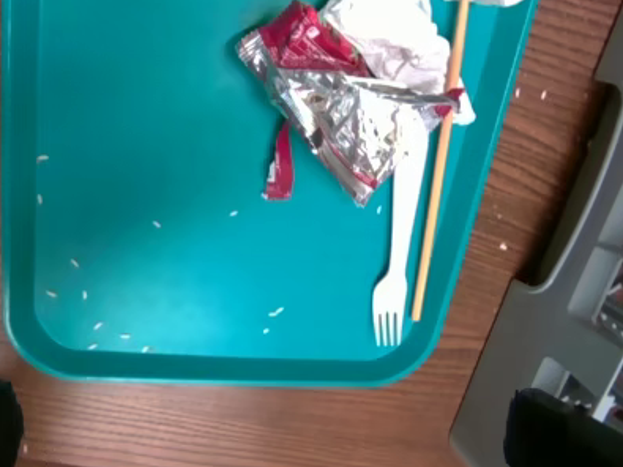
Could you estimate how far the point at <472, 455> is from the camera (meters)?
0.433 m
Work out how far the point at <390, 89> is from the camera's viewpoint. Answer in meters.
0.297 m
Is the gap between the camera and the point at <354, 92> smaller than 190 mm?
nope
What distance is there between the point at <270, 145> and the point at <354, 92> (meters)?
0.065 m
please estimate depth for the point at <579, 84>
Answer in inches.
14.6 in
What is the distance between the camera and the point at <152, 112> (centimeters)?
29.7 cm
